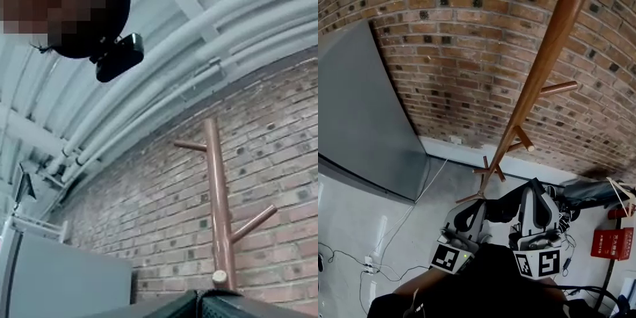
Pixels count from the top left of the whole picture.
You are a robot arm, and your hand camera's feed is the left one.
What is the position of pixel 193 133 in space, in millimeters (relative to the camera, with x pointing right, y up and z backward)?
(203, 155, -1069)

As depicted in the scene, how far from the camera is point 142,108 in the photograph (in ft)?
4.340

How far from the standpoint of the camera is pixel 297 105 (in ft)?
2.128

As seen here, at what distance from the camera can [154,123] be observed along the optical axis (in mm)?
1473

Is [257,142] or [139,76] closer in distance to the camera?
[257,142]

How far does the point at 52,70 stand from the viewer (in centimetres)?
156.9

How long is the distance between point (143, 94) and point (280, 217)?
44.45 inches

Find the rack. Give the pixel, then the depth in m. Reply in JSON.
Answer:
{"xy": [217, 206], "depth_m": 0.266}

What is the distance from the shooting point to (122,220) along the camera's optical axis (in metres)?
1.095

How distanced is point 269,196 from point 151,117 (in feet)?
3.589

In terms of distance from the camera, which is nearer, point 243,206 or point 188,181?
point 243,206

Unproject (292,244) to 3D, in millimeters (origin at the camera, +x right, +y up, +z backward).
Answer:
(387, -237, -377)

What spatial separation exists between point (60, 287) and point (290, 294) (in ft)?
2.408

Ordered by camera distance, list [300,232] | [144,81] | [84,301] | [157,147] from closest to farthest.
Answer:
1. [300,232]
2. [84,301]
3. [157,147]
4. [144,81]

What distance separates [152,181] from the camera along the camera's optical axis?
1085mm

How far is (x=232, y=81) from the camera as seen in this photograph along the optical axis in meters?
1.132

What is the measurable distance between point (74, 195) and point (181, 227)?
2036 millimetres

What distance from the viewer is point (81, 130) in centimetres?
151.3
